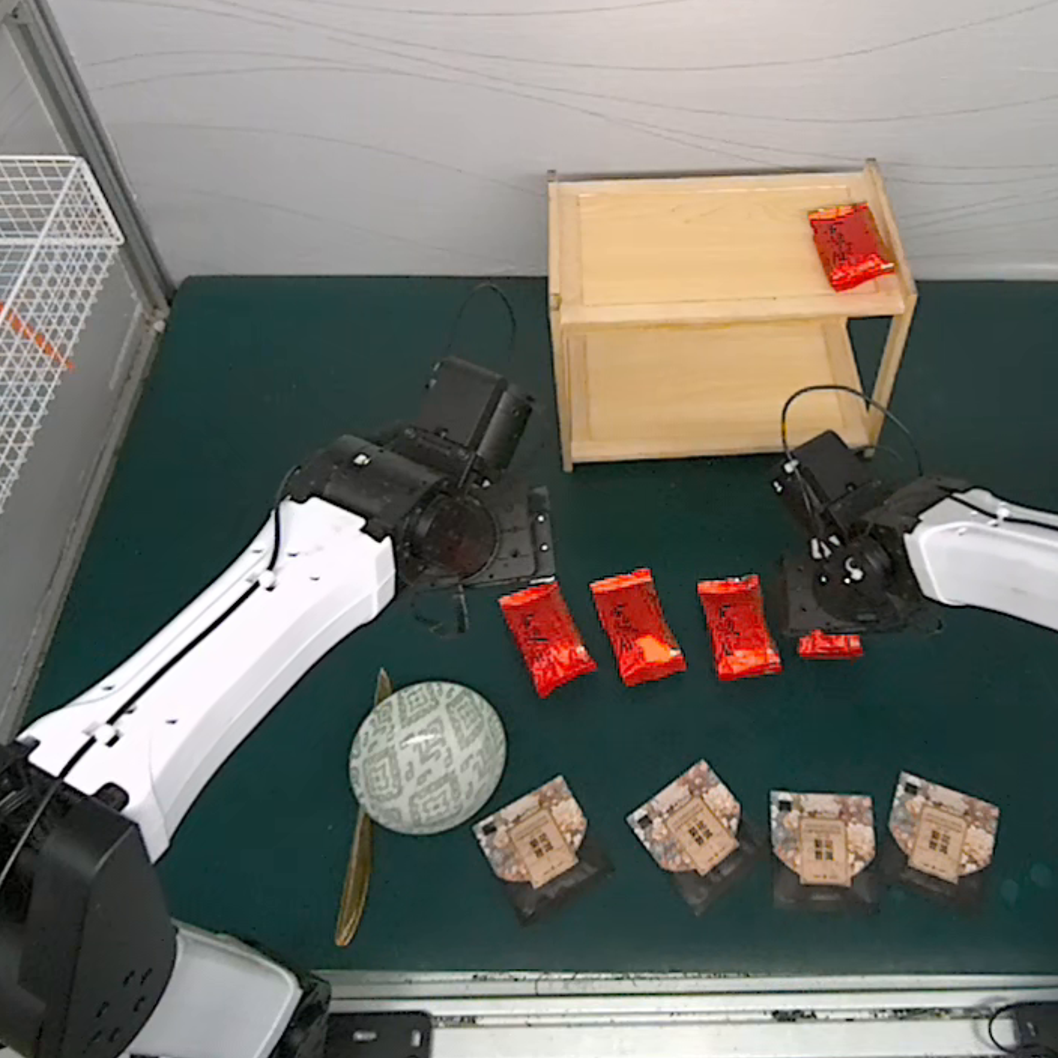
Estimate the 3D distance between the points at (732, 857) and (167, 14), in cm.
87.8
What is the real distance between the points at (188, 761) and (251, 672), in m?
0.044
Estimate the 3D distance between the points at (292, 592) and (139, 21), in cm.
71.3
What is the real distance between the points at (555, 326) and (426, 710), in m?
0.328
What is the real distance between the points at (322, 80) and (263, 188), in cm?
16.1
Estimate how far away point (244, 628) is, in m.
0.507
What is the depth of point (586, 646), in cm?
93.4
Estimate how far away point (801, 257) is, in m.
0.969
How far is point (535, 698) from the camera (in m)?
0.917
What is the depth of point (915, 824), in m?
0.857
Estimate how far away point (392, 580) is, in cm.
57.2
